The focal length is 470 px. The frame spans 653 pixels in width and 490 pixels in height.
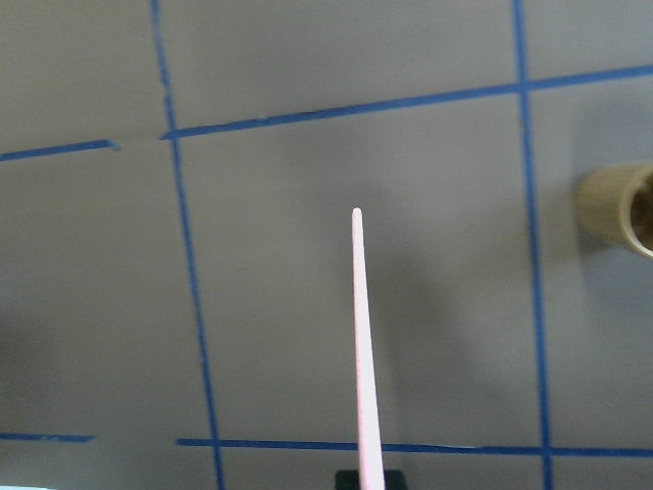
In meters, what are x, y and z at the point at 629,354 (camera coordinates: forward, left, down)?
(0.473, -0.303, 0.112)

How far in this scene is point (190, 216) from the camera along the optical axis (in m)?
0.55

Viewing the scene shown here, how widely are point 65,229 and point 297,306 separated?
30.5 centimetres

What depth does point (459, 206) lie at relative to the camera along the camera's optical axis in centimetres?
48.7

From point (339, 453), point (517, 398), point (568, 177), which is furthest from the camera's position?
point (339, 453)

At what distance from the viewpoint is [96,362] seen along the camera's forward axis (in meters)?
0.60

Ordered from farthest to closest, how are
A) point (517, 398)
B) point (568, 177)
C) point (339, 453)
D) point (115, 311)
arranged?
point (115, 311)
point (339, 453)
point (517, 398)
point (568, 177)

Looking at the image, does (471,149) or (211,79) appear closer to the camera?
(471,149)

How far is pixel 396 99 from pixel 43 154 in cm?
42.9

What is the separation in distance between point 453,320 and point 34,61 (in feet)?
1.87

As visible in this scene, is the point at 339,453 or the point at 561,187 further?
the point at 339,453

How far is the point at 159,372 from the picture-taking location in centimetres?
58.1

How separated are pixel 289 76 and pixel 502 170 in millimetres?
243

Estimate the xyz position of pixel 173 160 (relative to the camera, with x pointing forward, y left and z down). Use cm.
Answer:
(54.0, 17.6, -9.5)

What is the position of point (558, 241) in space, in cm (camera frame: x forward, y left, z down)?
(47.3, -23.1, -0.2)

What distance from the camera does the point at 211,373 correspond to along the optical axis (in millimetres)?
566

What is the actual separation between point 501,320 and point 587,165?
0.17 m

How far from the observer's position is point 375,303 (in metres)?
0.52

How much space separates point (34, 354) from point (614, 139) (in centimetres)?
72.1

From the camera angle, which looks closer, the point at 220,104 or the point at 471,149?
the point at 471,149

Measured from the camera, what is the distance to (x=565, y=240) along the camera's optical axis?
1.546ft

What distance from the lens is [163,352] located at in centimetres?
57.6

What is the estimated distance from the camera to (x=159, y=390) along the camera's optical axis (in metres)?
0.58
